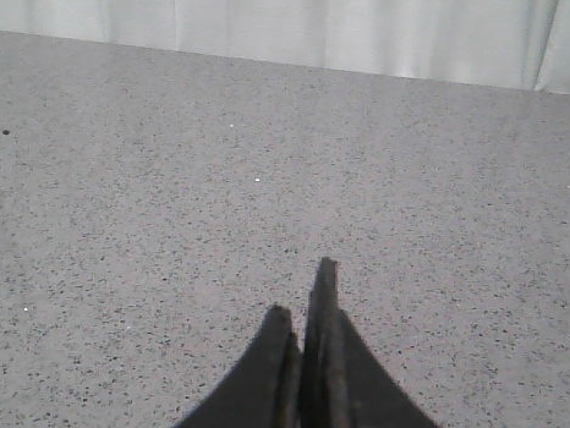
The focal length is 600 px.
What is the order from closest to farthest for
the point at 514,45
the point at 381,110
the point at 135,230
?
the point at 135,230 → the point at 381,110 → the point at 514,45

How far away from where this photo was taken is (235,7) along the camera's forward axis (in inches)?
28.27

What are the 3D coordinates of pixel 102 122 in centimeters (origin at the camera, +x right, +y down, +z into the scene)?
(-17.5, -8.7, 58.7)

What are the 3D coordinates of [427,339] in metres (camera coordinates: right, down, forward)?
(0.089, 0.078, 0.371)

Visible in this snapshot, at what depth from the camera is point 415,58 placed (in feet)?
2.381

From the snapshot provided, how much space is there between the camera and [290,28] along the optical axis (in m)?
0.725

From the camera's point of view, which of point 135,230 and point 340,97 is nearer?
point 135,230

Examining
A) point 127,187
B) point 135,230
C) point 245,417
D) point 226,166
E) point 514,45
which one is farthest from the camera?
point 514,45

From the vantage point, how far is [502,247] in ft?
1.490

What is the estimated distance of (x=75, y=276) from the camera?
1.323ft

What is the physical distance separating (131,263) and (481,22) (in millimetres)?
501

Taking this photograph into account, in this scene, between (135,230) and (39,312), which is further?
(135,230)

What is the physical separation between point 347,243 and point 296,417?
35.2 cm

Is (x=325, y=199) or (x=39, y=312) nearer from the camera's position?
(x=39, y=312)

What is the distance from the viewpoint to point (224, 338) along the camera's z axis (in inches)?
14.37

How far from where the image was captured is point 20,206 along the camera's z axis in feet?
1.529

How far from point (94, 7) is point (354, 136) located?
372mm

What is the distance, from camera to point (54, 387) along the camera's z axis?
330mm

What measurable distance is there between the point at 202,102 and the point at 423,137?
23.4 cm

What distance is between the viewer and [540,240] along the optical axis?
1.524 ft

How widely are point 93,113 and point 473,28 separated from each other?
0.436 m

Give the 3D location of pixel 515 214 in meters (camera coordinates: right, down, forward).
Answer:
(0.193, 0.001, 0.494)

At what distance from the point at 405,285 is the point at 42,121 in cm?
37.9
